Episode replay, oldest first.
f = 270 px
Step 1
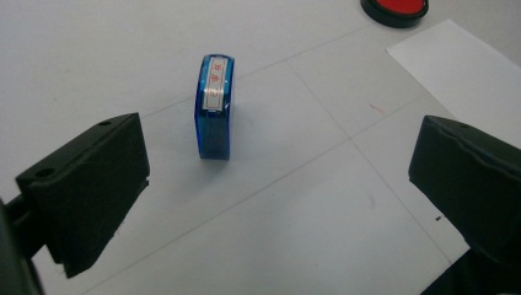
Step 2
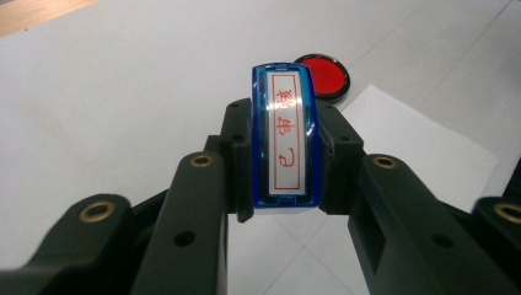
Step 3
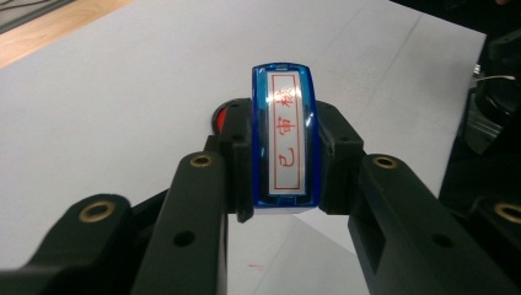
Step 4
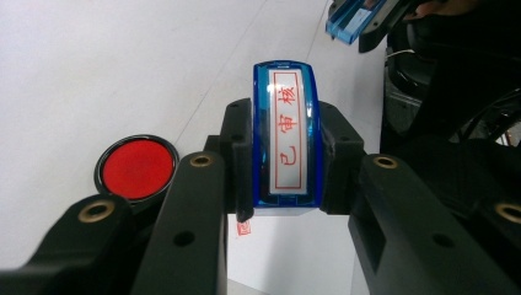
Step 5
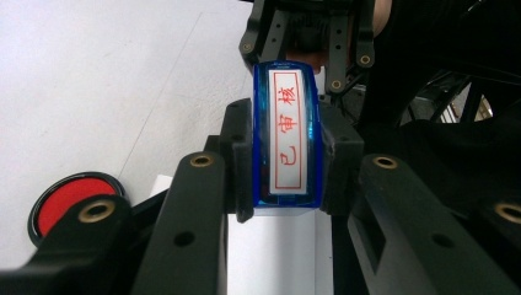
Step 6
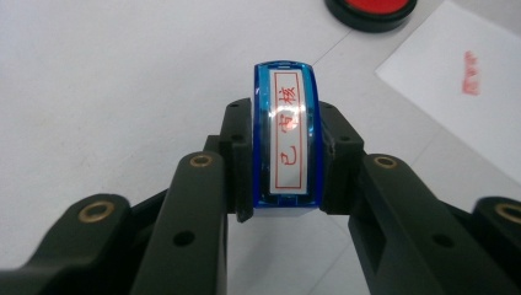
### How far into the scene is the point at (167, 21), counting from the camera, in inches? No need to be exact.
8

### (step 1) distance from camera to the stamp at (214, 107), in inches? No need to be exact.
6

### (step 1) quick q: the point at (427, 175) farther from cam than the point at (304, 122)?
Nope.

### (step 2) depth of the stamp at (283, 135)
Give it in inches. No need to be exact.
4

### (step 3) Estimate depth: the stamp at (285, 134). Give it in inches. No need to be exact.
4

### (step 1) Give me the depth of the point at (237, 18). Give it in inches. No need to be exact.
10

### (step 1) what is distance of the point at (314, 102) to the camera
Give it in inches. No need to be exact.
9

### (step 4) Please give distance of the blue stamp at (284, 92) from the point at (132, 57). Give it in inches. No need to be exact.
11

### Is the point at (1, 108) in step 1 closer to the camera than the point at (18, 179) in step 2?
Yep.

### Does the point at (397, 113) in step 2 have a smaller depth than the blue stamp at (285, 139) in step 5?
Nope.

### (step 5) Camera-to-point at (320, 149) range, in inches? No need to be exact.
4

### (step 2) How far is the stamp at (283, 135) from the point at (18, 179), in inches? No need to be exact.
10

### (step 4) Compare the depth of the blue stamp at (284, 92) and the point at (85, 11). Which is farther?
point at (85, 11)

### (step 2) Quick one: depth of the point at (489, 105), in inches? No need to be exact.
12

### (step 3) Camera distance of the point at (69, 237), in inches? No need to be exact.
2

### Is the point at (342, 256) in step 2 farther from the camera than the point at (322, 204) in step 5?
Yep.

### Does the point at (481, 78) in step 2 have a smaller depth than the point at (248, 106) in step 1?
Nope.

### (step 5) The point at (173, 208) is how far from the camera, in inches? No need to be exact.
2

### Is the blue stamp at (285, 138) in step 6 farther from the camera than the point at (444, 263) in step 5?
Yep.

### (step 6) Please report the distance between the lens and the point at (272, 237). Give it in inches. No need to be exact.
6

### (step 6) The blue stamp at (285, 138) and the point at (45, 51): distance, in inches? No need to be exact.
7

